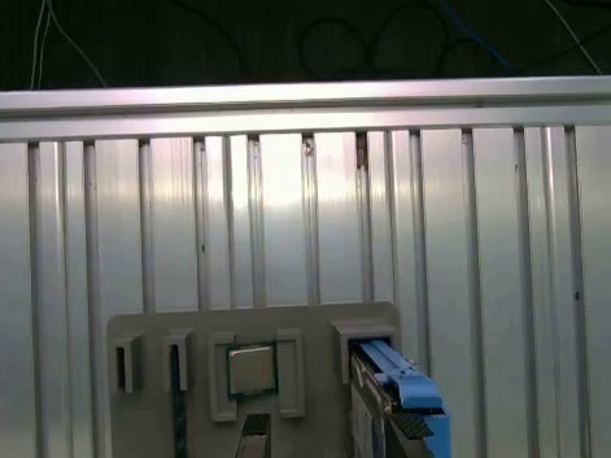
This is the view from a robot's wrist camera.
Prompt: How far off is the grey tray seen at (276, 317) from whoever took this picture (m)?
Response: 0.367 metres

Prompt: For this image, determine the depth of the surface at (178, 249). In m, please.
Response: 0.375 metres

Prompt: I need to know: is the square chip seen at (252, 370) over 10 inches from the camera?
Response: yes

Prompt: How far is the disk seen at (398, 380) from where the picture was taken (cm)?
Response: 22.8 centimetres

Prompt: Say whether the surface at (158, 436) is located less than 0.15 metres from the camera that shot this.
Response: no

